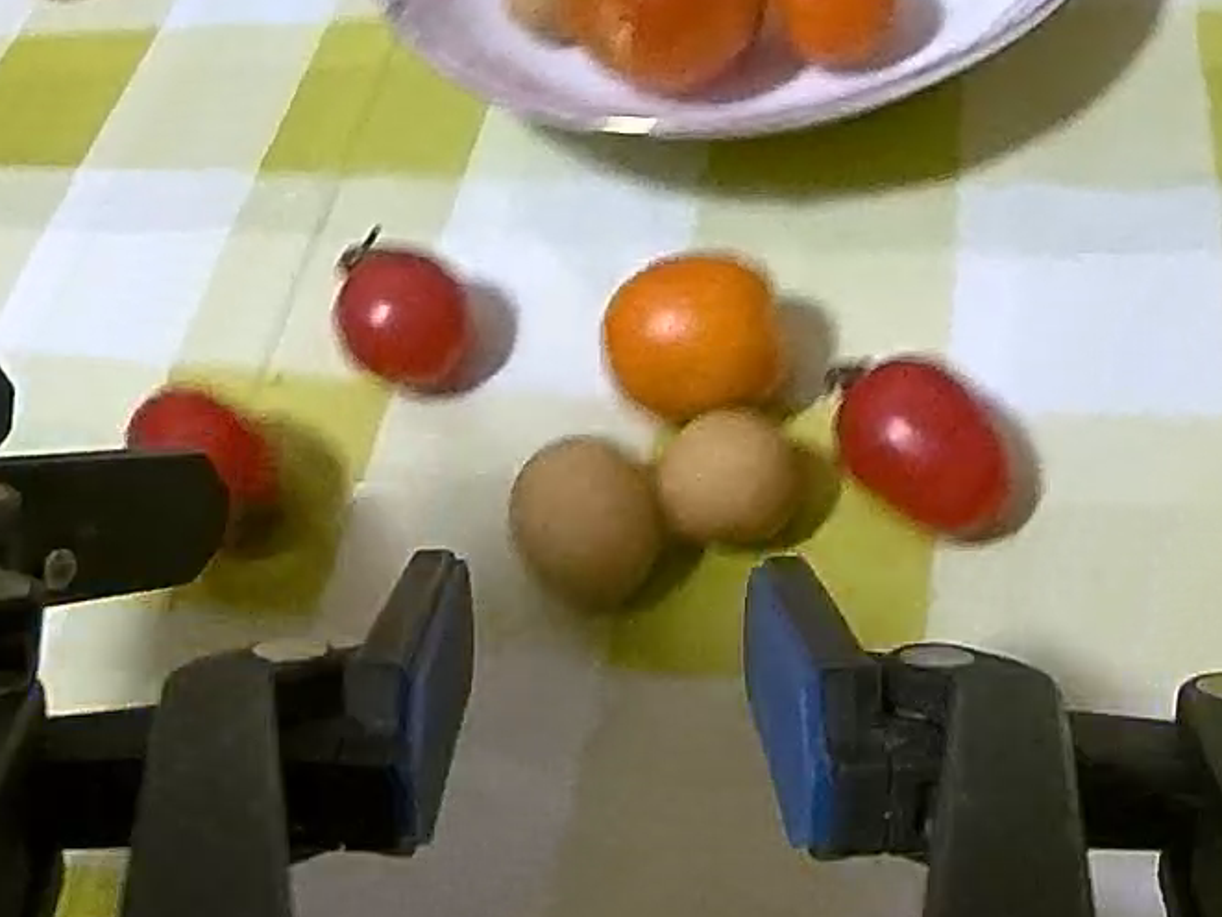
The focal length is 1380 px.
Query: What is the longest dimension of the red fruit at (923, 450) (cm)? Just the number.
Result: 3.6
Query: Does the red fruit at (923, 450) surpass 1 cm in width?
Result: Yep.
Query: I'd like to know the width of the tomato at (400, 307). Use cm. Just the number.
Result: 2.9
